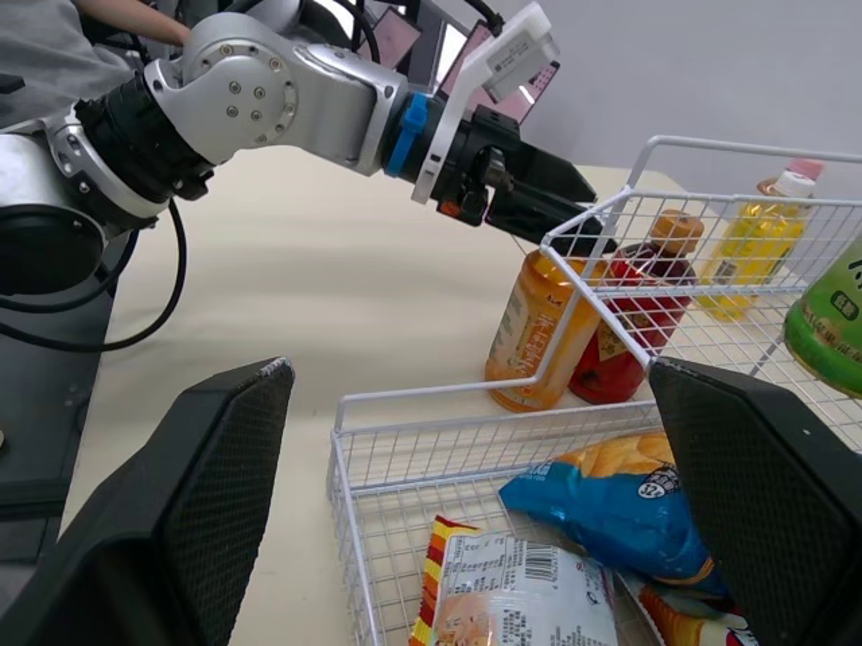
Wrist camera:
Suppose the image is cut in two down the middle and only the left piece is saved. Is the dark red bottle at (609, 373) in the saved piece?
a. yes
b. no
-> b.
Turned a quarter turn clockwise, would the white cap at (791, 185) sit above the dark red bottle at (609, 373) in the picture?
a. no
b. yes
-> a.
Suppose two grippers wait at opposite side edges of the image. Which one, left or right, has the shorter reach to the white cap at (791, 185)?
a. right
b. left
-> a.
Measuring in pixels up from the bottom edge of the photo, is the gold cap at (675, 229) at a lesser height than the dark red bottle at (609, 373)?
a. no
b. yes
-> a.
